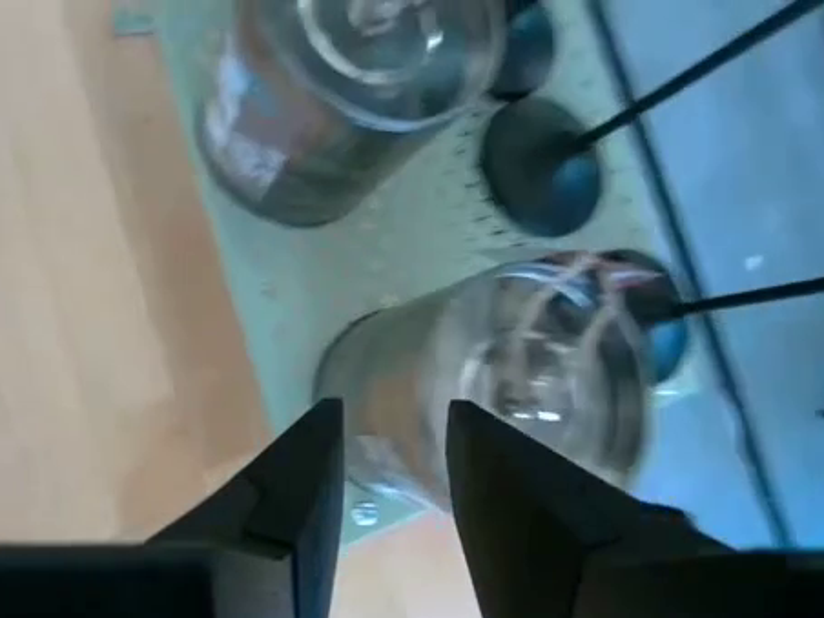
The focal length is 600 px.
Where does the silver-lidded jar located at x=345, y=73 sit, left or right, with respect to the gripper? Left
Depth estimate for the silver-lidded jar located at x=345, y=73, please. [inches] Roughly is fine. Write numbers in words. Six inches
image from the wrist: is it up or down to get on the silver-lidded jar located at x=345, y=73 Up
